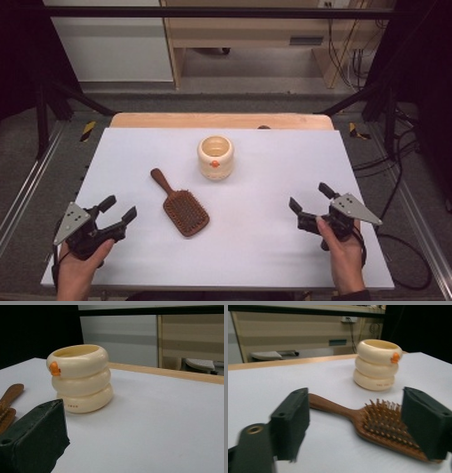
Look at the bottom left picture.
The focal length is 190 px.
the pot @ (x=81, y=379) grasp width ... 9.7 cm
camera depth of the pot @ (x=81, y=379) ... 30.2 cm
